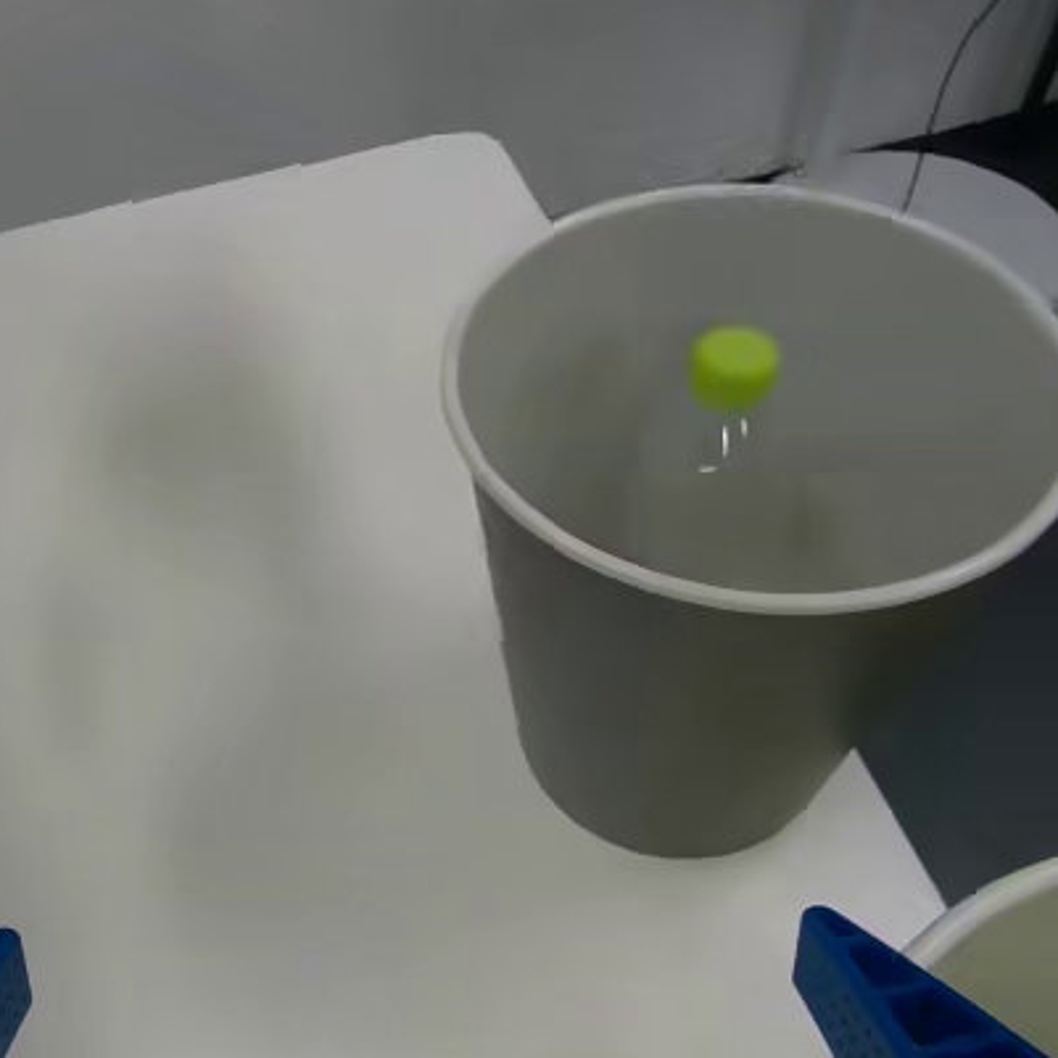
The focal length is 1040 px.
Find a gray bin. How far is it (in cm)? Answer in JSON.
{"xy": [930, 410], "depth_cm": 40.7}
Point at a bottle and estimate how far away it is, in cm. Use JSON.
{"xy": [705, 486], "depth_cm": 51.2}
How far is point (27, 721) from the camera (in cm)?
56.1
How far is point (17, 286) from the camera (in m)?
0.793
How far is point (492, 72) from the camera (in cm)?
172.5
